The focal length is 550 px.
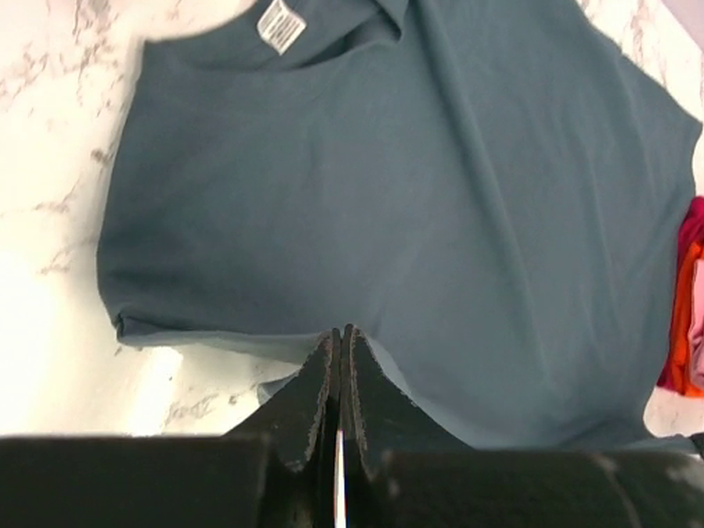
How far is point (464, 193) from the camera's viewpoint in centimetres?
46.1

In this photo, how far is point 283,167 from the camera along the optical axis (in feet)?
1.19

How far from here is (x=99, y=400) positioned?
0.30 meters

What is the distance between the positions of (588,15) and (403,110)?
0.28 metres

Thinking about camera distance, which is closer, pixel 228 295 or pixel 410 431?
pixel 410 431

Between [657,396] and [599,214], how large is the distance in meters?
0.26

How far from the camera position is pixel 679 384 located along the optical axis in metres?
0.63

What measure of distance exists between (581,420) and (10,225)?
1.774 ft

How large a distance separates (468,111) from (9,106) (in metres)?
0.32

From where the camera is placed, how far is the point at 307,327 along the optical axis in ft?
1.24

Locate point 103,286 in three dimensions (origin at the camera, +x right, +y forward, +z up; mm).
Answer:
(-139, 302, -13)

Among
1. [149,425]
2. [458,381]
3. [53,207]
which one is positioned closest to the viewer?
[53,207]

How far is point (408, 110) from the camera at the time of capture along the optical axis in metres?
0.42

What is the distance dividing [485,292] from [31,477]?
0.47m

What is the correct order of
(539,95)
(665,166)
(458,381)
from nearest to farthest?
(458,381) < (539,95) < (665,166)

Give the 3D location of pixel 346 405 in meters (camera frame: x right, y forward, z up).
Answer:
(-0.001, 0.094, -0.024)

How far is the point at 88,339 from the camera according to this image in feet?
0.98

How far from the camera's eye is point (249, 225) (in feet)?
1.15

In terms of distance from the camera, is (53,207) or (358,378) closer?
(358,378)

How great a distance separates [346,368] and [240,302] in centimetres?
24.7

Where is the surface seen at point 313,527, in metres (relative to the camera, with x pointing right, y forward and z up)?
(-0.004, 0.049, -0.024)

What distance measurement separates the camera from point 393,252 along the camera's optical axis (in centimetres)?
41.9
